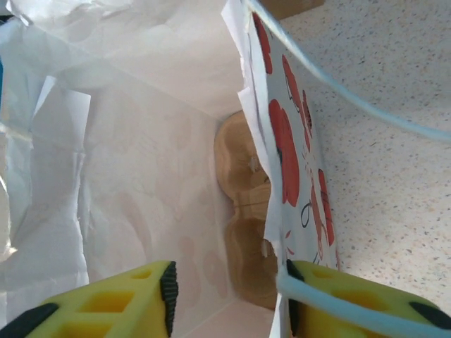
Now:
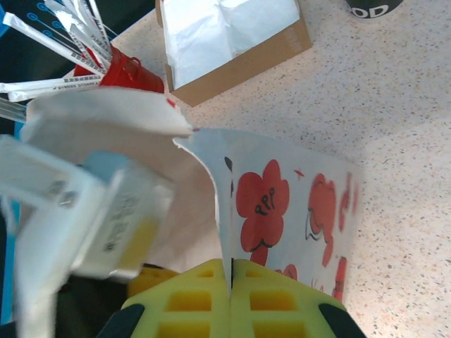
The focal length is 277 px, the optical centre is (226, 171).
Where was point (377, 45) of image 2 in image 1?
[394, 13]
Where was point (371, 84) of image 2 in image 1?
[377, 57]
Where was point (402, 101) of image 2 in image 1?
[405, 83]
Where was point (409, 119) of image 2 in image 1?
[407, 103]
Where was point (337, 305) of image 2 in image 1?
on the gripper
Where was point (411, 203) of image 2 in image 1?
[388, 190]
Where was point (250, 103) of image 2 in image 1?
hidden
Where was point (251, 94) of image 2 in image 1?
hidden
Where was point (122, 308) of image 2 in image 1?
on the gripper
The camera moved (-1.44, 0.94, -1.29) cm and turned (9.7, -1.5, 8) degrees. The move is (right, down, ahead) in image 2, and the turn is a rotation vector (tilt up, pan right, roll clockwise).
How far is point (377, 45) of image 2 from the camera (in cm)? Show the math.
In image 1: (394, 13)
Lens distortion: small
Without the rotation = (394, 13) rotated by (-9.7, 1.5, -8) degrees = (371, 48)
Shift in x = 371 - 377 = -6 px, too small to triangulate
Depth: about 33.0 cm
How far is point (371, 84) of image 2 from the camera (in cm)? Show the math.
In image 1: (377, 57)
Lens distortion: small
Without the rotation = (377, 57) rotated by (-9.7, 1.5, -8) degrees = (364, 88)
Shift in x = 364 - 371 = -7 px, too small to triangulate
Depth: about 32.6 cm
